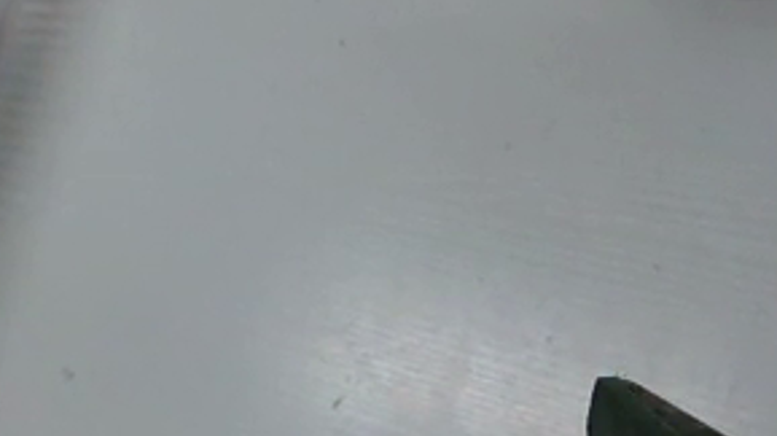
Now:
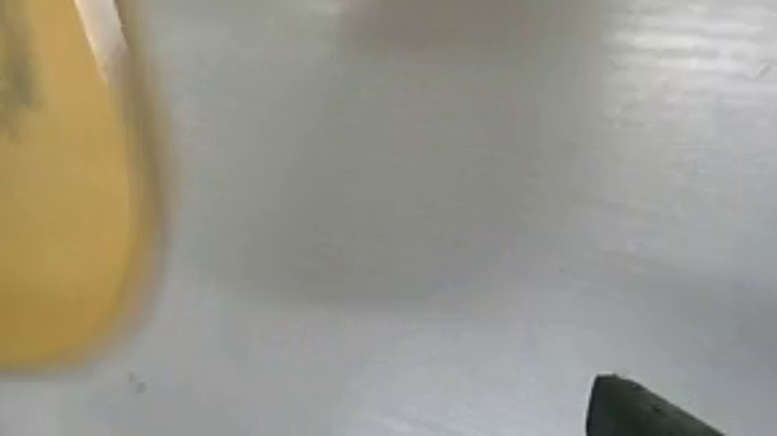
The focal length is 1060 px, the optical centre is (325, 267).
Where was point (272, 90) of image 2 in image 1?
[209, 163]
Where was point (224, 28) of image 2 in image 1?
[186, 125]
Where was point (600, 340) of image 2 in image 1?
[392, 323]
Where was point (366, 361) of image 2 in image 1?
[236, 347]
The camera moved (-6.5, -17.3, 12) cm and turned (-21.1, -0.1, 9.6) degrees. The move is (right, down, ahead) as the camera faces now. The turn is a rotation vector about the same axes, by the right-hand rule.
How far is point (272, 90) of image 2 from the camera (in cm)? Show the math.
In image 1: (209, 163)
Lens distortion: small
Corrected for the turn = (209, 163) rotated by (21.1, 0.1, -9.6) degrees = (145, -240)
Disparity in y = -240 - 90 = -330 px
Pixels from centre = -240 - 267 = -507 px
Depth = (focal length * move down - pixels from centre * move ahead) / disparity = (1060 * (-17.3) - (-507) * 12) / (-330) = (-18338 - (-6084)) / (-330) = -12254 / (-330) = 37.1 cm
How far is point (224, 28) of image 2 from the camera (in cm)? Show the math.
In image 1: (186, 125)
Lens distortion: small
Corrected for the turn = (186, 125) rotated by (21.1, 0.1, -9.6) degrees = (111, -282)
Disparity in y = -282 - 28 = -310 px
Pixels from centre = -282 - 267 = -549 px
Depth = (focal length * move down - pixels from centre * move ahead) / disparity = (1060 * (-17.3) - (-549) * 12) / (-310) = (-18338 - (-6588)) / (-310) = -11750 / (-310) = 37.9 cm
